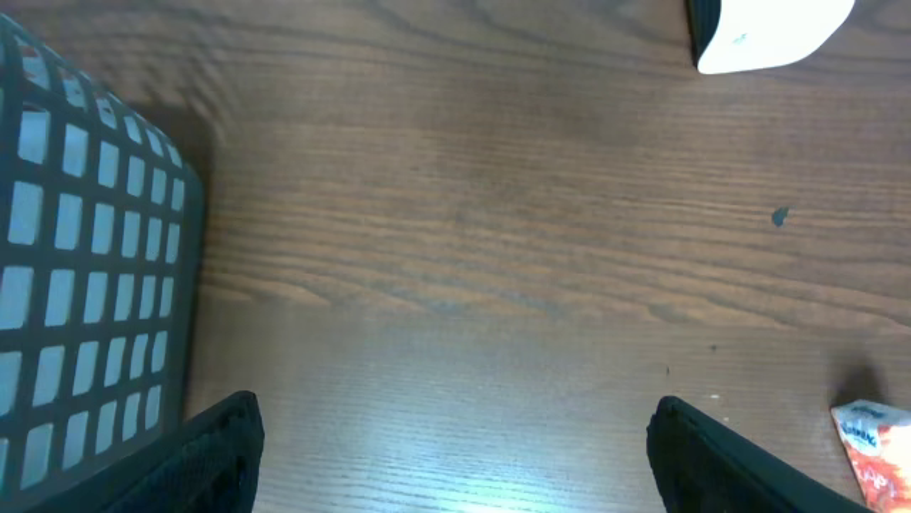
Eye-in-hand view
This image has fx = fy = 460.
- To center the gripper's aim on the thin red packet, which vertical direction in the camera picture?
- Down
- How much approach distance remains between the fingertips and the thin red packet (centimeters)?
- 14.7 cm
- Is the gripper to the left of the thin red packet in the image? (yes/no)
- Yes
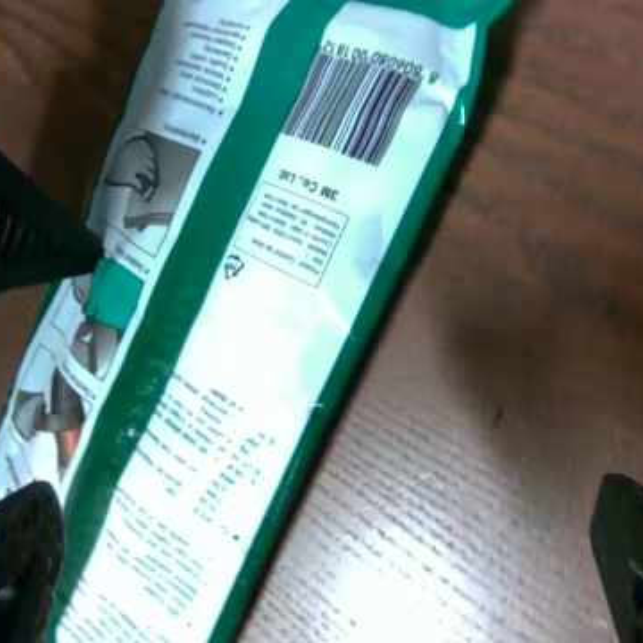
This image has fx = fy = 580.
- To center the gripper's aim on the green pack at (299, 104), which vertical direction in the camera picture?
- Up
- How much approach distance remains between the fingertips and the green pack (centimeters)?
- 12.5 cm
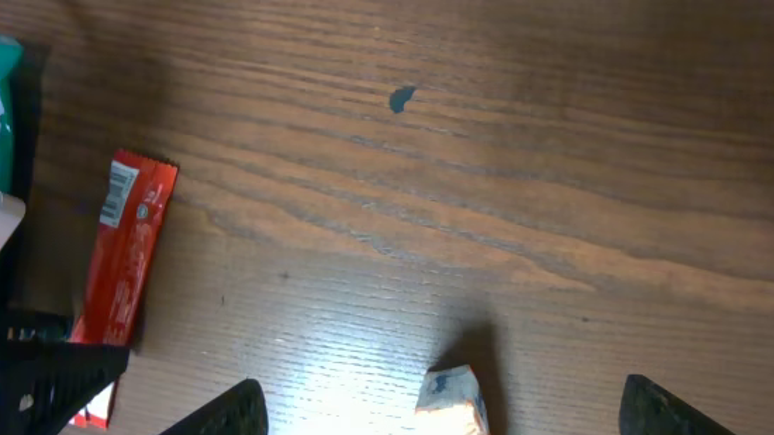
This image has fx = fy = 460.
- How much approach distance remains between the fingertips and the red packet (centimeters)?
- 16.8 cm
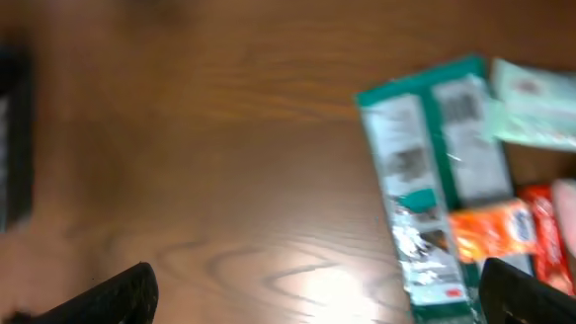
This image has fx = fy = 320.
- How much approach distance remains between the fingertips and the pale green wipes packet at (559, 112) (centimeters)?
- 23.5 cm
